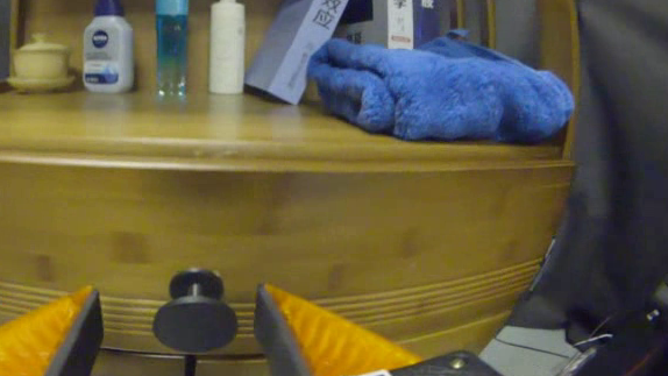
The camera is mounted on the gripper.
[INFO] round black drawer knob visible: Yes.
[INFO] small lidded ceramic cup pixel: x=42, y=61
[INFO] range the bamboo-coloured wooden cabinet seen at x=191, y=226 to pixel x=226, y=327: 62 mm.
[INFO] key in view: No.
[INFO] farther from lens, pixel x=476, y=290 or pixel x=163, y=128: Pixel x=476, y=290.
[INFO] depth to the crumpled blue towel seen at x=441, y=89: 210 mm.
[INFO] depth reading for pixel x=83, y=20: 383 mm.
